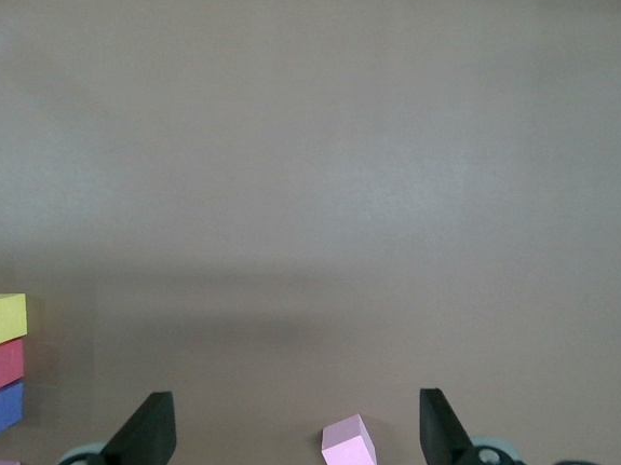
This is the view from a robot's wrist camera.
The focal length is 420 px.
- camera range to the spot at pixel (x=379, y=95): 61 centimeters
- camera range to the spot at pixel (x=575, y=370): 60 centimeters
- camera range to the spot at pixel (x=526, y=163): 60 centimeters
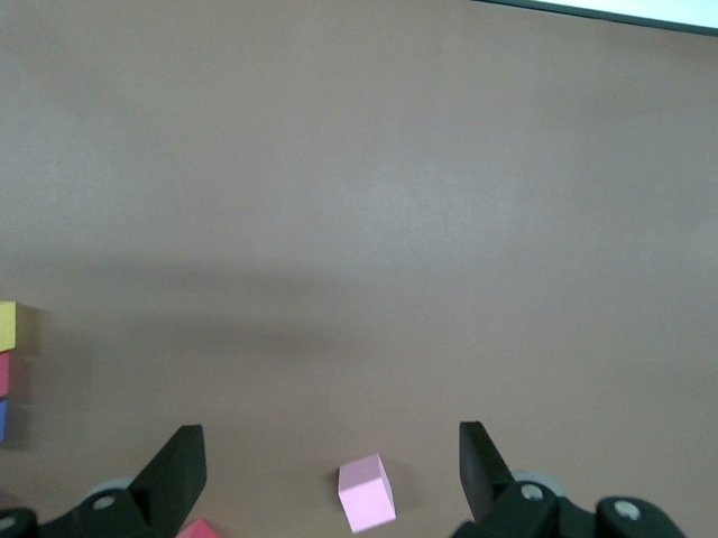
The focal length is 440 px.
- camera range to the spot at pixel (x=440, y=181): 59 centimeters
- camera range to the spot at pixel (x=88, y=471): 61 centimeters
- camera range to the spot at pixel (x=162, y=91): 57 centimeters
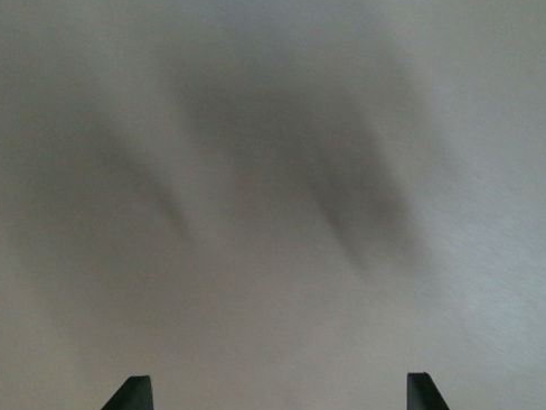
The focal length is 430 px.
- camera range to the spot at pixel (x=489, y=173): 22 centimeters
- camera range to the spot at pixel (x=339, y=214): 24 centimeters
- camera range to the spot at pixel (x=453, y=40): 22 centimeters
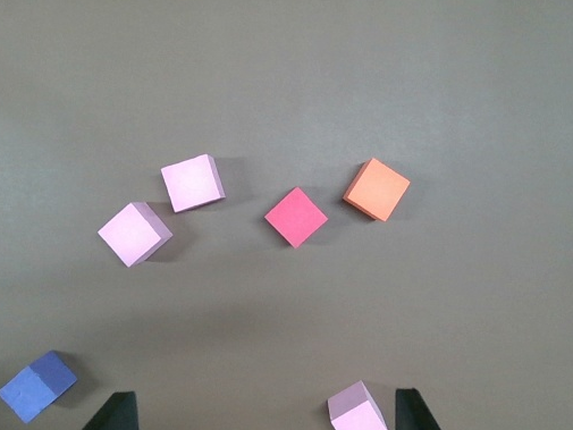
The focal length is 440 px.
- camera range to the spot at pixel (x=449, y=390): 64 centimeters
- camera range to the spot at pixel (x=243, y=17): 62 centimeters
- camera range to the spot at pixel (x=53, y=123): 63 centimeters
